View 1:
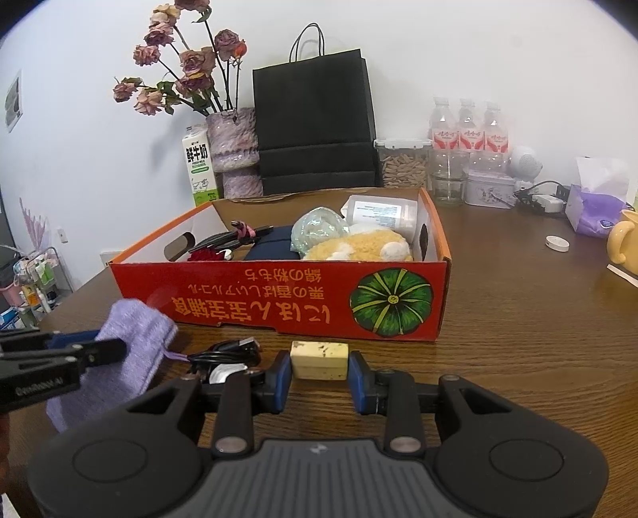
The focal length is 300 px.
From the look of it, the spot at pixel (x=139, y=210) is 933 mm from the camera.
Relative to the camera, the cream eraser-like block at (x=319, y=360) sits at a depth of 142 mm.
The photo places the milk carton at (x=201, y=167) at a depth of 682 mm.
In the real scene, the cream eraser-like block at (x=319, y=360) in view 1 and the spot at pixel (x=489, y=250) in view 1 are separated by 320 mm, point to point.
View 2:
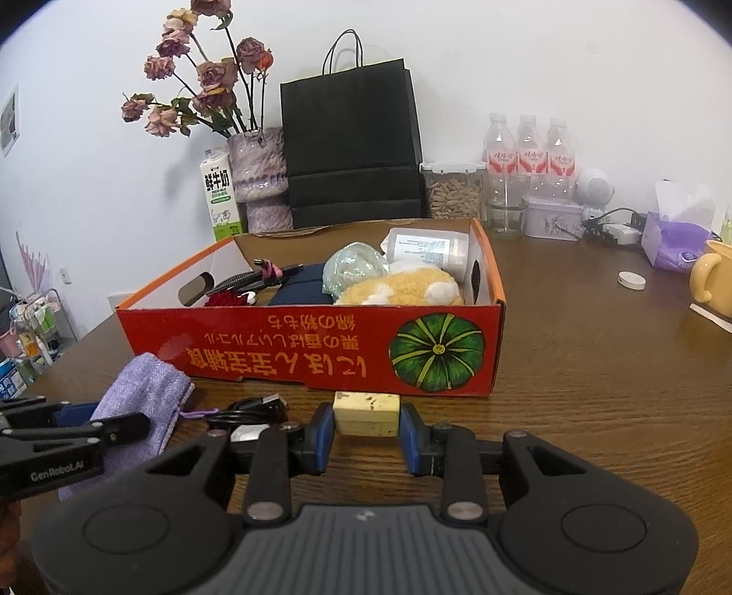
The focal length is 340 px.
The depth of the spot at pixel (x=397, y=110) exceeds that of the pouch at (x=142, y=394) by 291 mm.
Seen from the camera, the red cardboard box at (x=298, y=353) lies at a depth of 230 mm.
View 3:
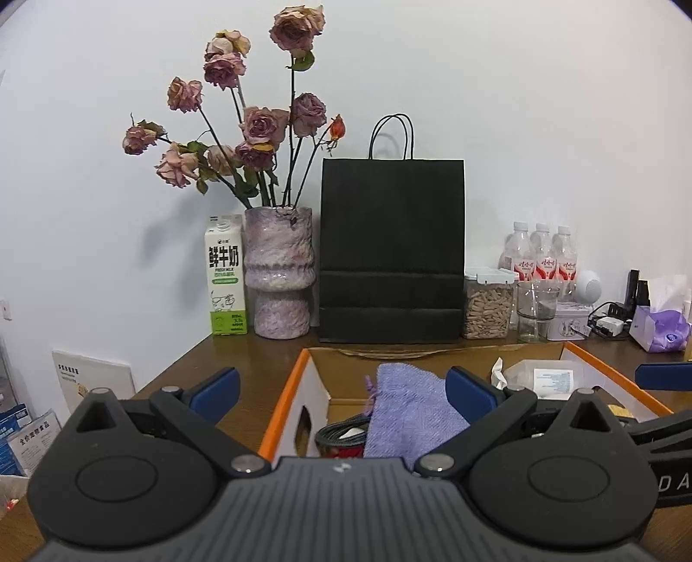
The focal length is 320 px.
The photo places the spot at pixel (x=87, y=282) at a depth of 727 mm.
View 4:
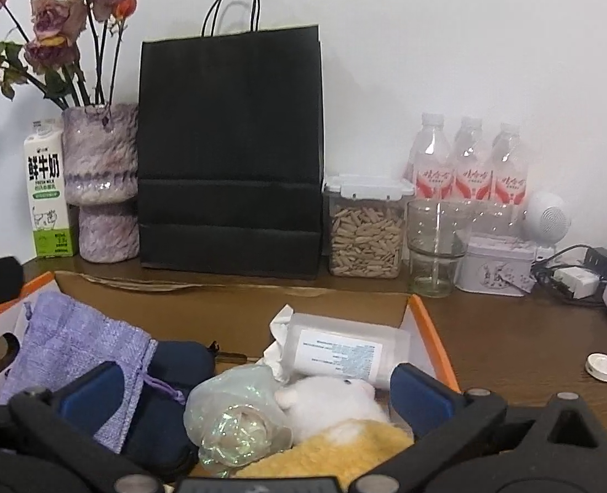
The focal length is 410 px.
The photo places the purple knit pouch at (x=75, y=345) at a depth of 213 mm.
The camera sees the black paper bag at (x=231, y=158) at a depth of 520 mm.
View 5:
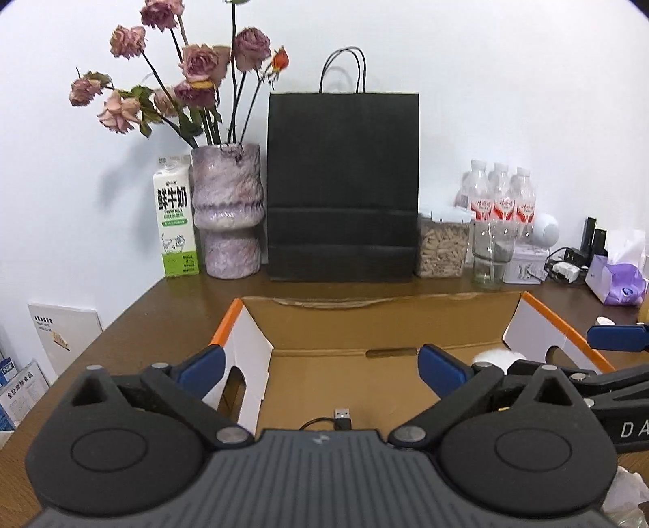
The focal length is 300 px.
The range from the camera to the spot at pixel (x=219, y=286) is 514 mm.
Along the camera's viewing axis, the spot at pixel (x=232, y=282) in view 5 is 529 mm out.
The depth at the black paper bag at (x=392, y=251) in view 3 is 551 mm.
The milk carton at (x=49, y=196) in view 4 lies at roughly 573 mm from the camera.
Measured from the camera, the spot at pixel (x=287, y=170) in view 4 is 513 mm away.
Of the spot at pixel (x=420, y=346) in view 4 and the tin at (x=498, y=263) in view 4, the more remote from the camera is the tin at (x=498, y=263) in view 4.
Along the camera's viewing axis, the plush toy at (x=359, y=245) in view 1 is 255 mm out.
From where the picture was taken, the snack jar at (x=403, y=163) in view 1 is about 550 mm away.
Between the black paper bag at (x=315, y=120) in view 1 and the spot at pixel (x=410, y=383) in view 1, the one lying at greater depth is the black paper bag at (x=315, y=120) in view 1.
